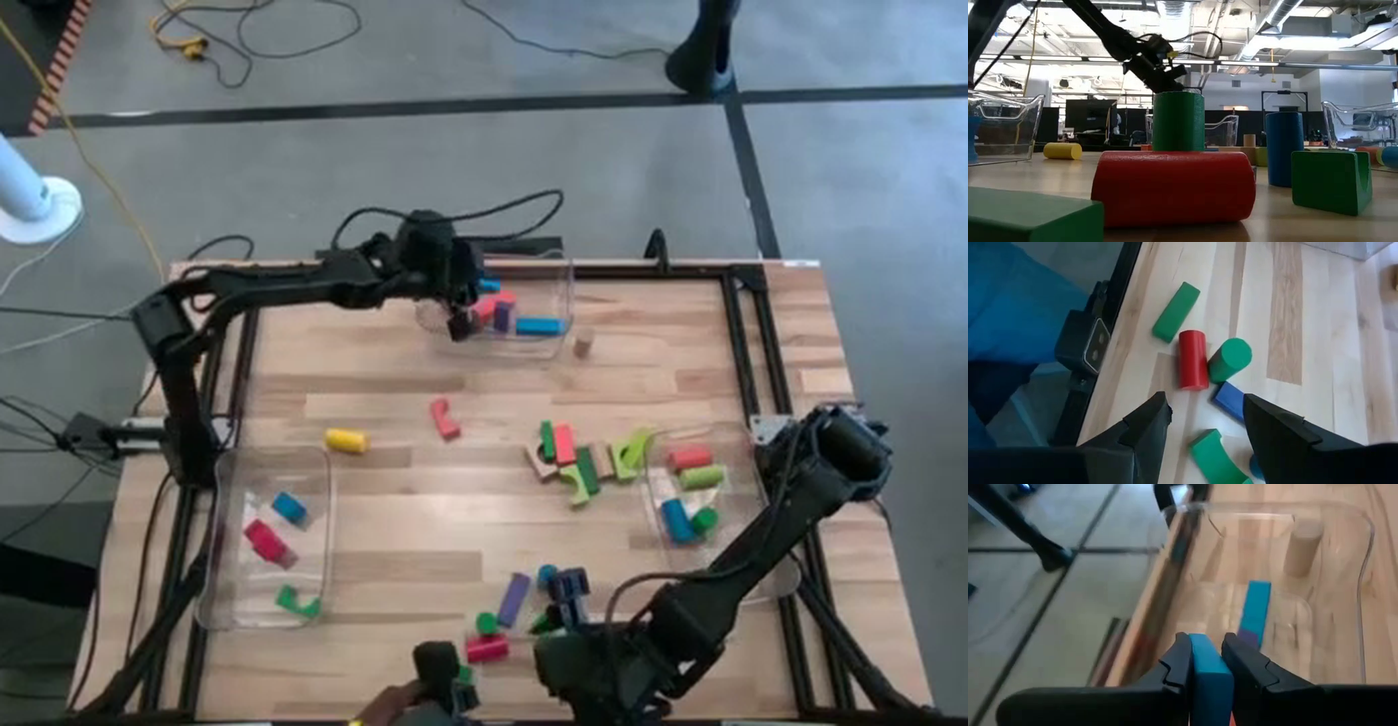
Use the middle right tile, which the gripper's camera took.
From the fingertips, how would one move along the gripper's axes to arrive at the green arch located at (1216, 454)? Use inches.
0.7 in right, 4.0 in down, 2.8 in forward
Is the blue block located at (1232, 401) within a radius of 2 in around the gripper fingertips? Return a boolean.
false
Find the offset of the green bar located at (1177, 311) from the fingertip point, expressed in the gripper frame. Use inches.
0.9 in left, 0.9 in up, 6.2 in forward
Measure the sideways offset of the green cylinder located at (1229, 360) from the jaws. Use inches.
1.0 in right
